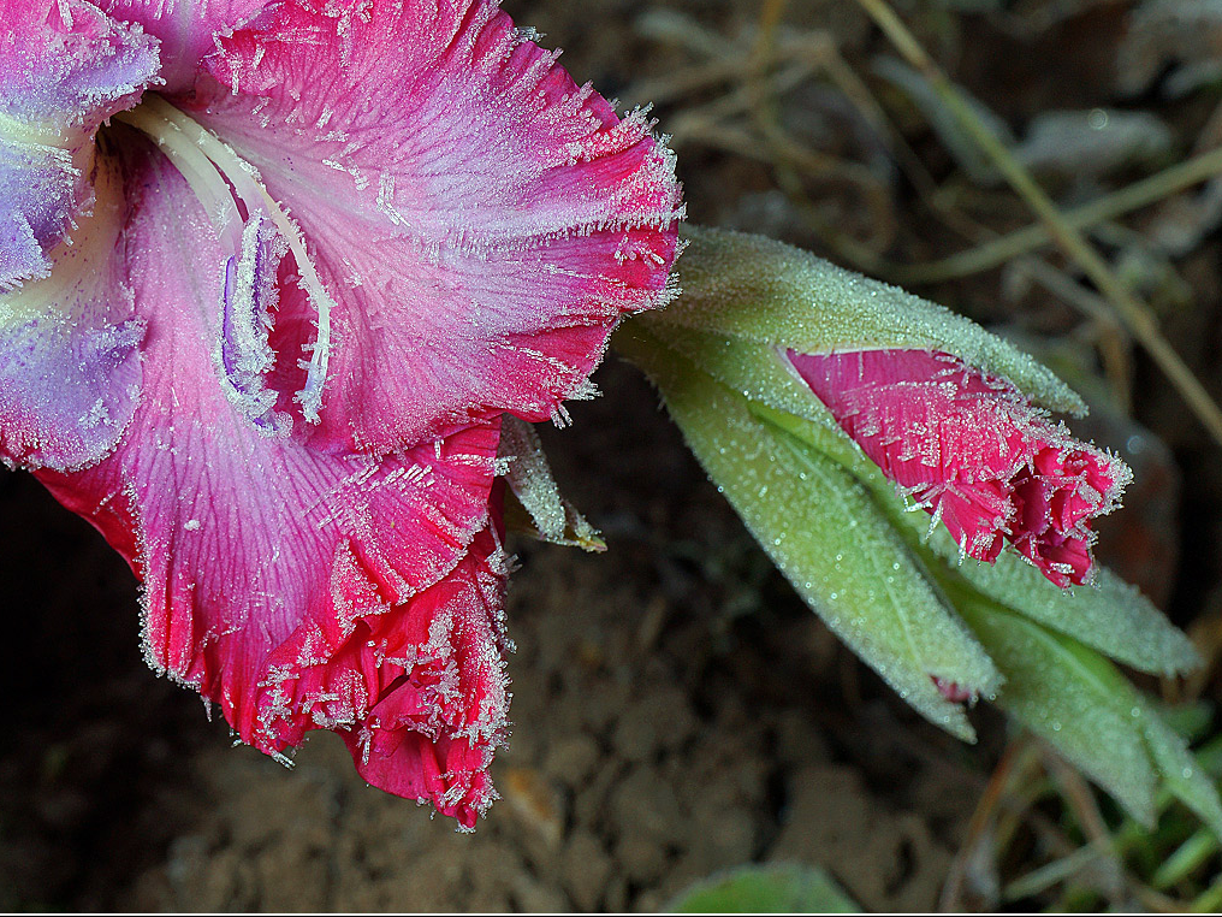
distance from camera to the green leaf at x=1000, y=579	24.2 cm
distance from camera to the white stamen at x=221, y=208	19.9 cm
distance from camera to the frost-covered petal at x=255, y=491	20.1 cm
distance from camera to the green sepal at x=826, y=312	21.9 cm
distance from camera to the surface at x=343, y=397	19.6 cm
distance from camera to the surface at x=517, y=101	18.8 cm
